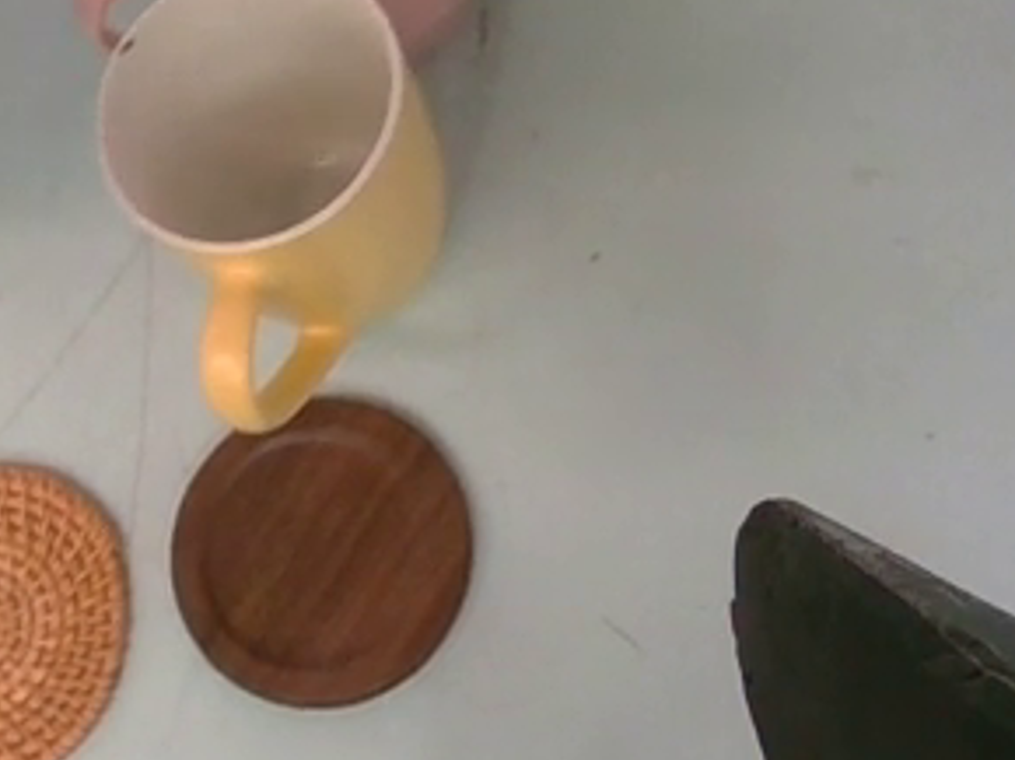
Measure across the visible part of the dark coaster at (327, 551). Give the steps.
True size ≈ 8.9 cm
Opposite edges: (185, 614), (467, 499)
Size in the image = √((467 - 185)² + (614 - 499)²) = 305 px
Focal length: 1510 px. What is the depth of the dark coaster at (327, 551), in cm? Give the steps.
Distance from the camera = focal length · true size / size in the image = 1510 · 8.9 / 305 = 44.1 cm
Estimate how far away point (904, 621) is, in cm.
10.8
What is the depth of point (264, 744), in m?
0.432
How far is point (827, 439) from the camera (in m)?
0.411
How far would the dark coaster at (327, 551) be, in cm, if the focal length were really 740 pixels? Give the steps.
Distance from the camera = focal length · true size / size in the image = 740 · 8.9 / 305 = 21.6 cm
